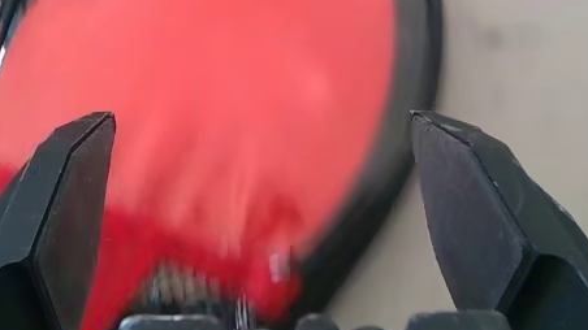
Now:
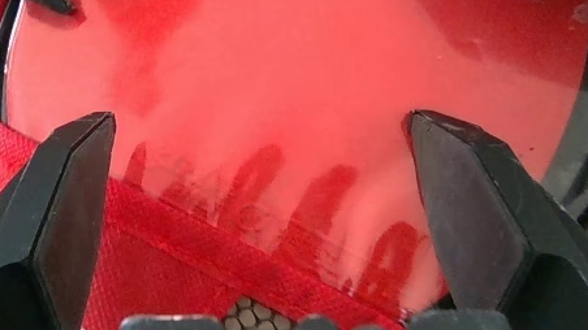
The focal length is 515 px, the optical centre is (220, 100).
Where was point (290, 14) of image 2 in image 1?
[191, 65]
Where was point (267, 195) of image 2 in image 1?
[173, 193]
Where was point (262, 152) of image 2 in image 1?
[170, 163]
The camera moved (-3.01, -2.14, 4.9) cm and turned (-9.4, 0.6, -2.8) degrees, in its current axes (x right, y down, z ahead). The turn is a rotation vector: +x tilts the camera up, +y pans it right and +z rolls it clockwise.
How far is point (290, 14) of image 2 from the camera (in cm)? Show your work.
Same point in image 1: (191, 65)
Lens distortion: small
Without the rotation = (191, 65) rotated by (9.4, -0.6, 2.8) degrees = (189, -23)
Parallax in x = 189 − 290 = -101 px
Pixels from centre = 189 − 220 = -31 px
Depth = (focal length × move right − pixels from centre × move ahead) / parallax = (515 × (-3.01) − (-31) × 4.9) / (-101) = (-1550.15 − (-151.9)) / (-101) = -1398.25 / (-101) = 13.8 cm
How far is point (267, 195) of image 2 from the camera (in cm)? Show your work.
Same point in image 1: (173, 193)
Lens distortion: small
Without the rotation = (173, 193) rotated by (9.4, -0.6, 2.8) degrees = (166, 105)
Parallax in x = 166 − 267 = -101 px
Pixels from centre = 166 − 220 = -54 px
Depth = (focal length × move right − pixels from centre × move ahead) / parallax = (515 × (-3.01) − (-54) × 4.9) / (-101) = (-1550.15 − (-264.6)) / (-101) = -1285.55 / (-101) = 12.7 cm
